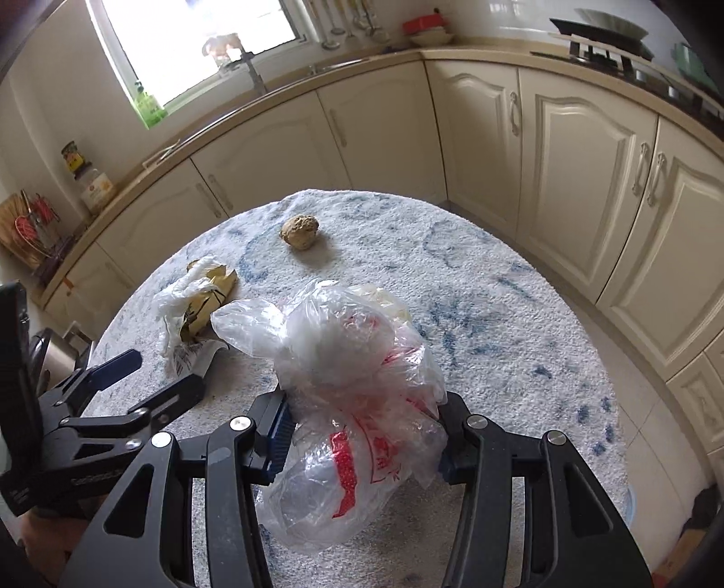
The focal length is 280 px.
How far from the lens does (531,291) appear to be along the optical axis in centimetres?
13.8

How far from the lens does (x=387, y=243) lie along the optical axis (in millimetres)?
197

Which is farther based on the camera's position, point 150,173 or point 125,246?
point 125,246

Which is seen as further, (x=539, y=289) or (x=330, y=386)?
(x=539, y=289)

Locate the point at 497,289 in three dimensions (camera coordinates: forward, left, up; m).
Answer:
(0.148, -0.082, 0.004)

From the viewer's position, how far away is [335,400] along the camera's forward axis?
8.7cm

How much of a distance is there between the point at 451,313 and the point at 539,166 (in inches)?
29.31

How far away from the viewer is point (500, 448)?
0.205ft

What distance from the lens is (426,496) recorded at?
3.75 inches

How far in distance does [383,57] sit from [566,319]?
3.108 feet

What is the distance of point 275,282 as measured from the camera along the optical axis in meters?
0.208

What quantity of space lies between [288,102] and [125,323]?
68.8cm

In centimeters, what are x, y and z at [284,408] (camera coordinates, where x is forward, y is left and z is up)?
(8.9, 2.5, -3.9)

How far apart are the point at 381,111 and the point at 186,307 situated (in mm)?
861

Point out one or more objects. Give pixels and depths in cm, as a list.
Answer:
- round table [497,325]: 13.4 cm

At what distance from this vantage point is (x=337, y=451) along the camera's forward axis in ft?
0.253

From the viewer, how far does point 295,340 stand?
3.51 inches

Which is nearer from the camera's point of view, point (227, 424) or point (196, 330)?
point (227, 424)
